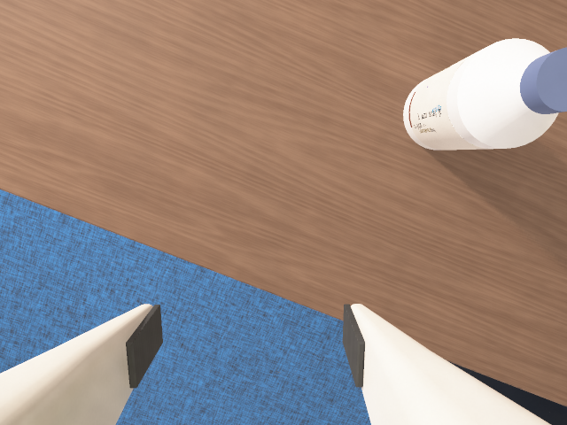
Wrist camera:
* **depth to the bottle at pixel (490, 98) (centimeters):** 21
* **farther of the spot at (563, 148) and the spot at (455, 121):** spot at (563, 148)
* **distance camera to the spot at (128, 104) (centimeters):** 33
